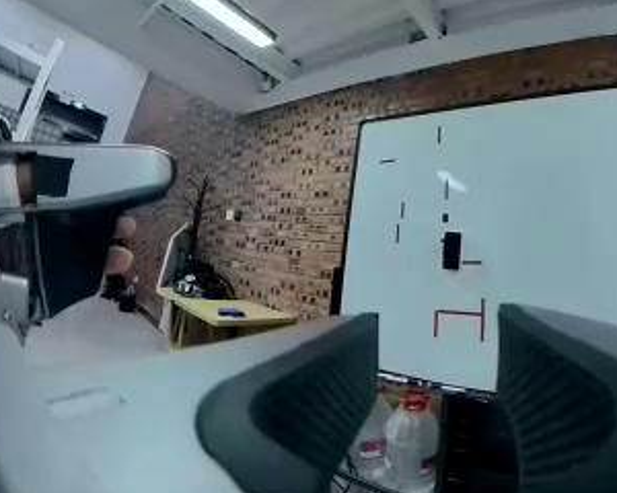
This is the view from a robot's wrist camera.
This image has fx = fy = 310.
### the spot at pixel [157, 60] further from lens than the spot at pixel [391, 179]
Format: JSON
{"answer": true}

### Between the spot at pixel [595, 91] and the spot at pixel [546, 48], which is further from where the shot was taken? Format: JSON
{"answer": "spot at pixel [546, 48]"}

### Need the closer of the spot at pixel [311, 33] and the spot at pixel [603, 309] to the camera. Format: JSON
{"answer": "spot at pixel [603, 309]"}

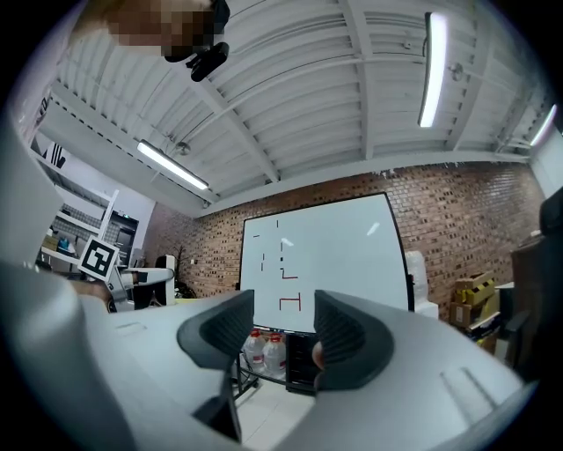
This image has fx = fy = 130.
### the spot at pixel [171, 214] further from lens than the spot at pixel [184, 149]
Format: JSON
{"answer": true}

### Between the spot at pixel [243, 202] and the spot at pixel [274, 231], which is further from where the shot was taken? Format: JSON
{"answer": "spot at pixel [243, 202]"}

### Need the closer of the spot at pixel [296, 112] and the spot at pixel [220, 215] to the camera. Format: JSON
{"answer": "spot at pixel [296, 112]"}

